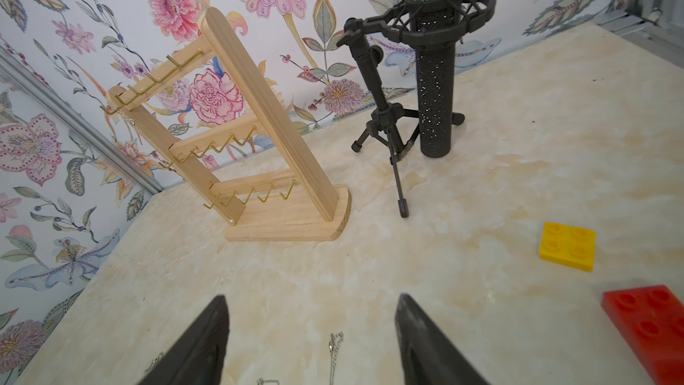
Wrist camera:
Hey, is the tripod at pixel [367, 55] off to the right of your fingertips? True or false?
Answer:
true
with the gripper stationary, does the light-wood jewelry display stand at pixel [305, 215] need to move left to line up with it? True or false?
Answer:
false
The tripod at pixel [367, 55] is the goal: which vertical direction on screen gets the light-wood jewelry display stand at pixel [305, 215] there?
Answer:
up
